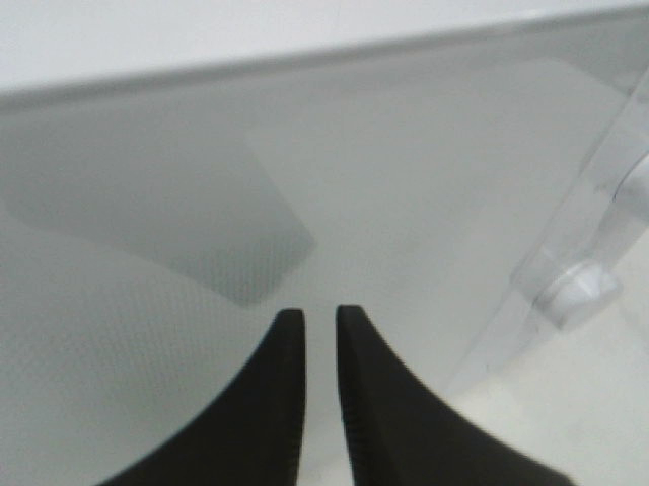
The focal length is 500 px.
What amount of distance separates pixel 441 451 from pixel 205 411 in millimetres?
36

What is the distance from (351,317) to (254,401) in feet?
0.12

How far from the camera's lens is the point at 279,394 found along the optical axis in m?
0.08

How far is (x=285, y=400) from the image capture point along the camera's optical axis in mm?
81

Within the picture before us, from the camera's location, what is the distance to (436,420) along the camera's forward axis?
0.07m

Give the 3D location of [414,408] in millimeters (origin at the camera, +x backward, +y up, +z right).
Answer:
(-76, -28, 14)

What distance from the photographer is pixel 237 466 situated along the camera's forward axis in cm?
6.2

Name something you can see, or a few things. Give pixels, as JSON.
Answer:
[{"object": "clear door handle", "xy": [578, 274]}]

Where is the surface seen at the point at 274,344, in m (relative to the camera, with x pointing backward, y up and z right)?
(-0.098, -0.024, -0.009)

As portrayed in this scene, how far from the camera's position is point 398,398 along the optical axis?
0.259 ft

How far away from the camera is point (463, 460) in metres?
0.06

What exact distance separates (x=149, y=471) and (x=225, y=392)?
2.2cm

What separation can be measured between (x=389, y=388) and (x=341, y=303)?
0.08m

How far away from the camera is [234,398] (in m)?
0.08

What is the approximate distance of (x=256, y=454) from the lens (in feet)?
0.21
